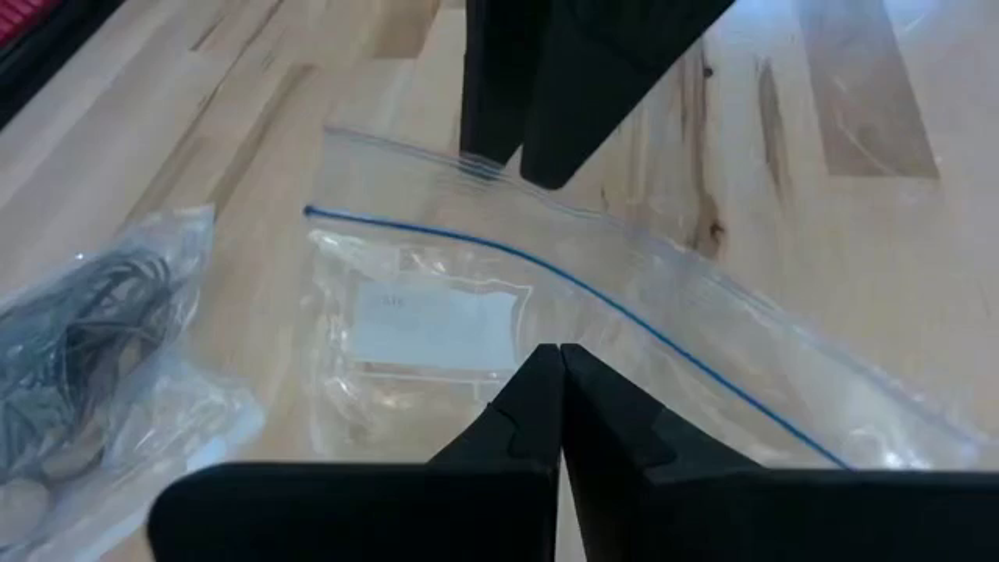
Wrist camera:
(1) With the gripper at the image centre, which of its sides is less likely to bump the blue strip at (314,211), left or right?
Solution: right
(2) Turning the camera which way, right or left, would fail to move the blue strip toward the centre of the frame?
Solution: right
